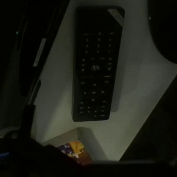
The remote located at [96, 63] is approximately two inches in width.
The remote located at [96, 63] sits eleven inches from the camera.
